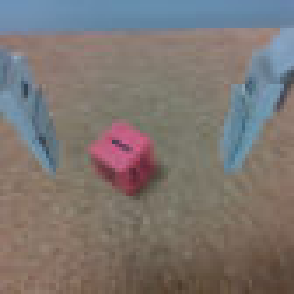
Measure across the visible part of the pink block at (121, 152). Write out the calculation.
True span ~ 4.5 cm
Endpoints: (103, 134), (145, 176)
Span in the image = sqrt((145 - 103)**2 + (176 - 134)**2) = 59 px
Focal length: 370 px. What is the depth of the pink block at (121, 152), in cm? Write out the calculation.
Depth = focal length * true span / span in the image = 370 * 4.5 / 59 = 28.2 cm
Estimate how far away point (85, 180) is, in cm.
29.9
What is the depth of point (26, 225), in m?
0.280
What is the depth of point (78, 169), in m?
0.306
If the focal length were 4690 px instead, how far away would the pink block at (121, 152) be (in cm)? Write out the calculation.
Depth = focal length * true span / span in the image = 4690 * 4.5 / 59 = 357.7 cm
